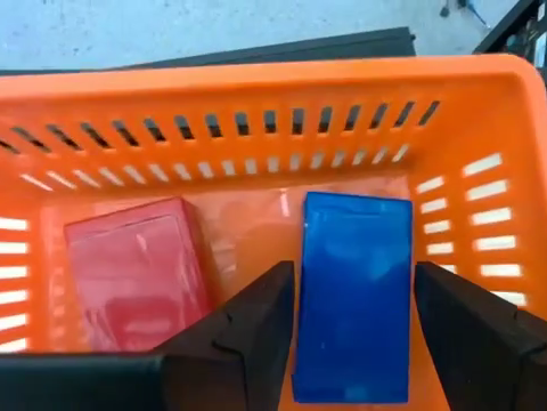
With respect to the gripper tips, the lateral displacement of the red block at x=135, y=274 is 6.5 cm left.
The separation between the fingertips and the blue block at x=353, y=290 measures 1.0 cm.
